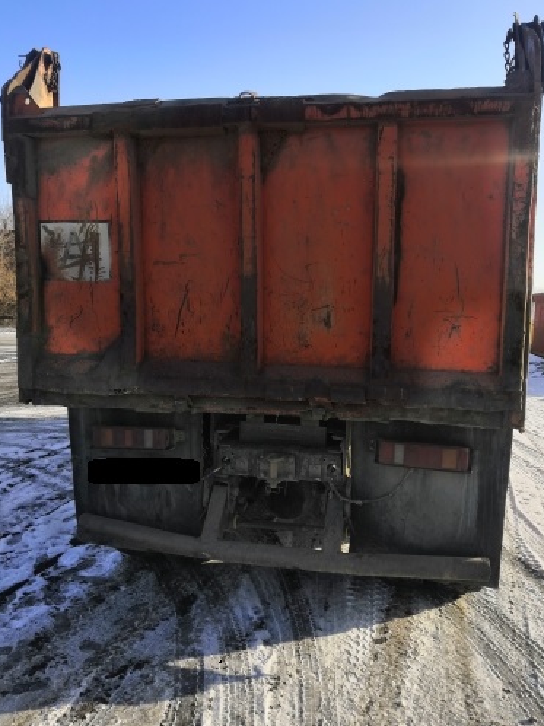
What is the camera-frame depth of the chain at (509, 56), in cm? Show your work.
Opposite edges: (507, 30), (509, 75)
Physical span across the view: about 19.6 cm
Span in the image = sqrt((509 - 507)^2 + (75 - 30)^2) = 45 px
Focal length: about 650 px
Distance from the camera = focal length * physical span / span in the image = 650 * 19.6 / 45 = 283.1 cm
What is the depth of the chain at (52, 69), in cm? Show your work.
Opposite edges: (52, 50), (53, 94)
Physical span across the view: about 21.7 cm
Span in the image = sqrt((53 - 52)^2 + (94 - 50)^2) = 44 px
Distance from the camera = focal length * physical span / span in the image = 650 * 21.7 / 44 = 320.6 cm
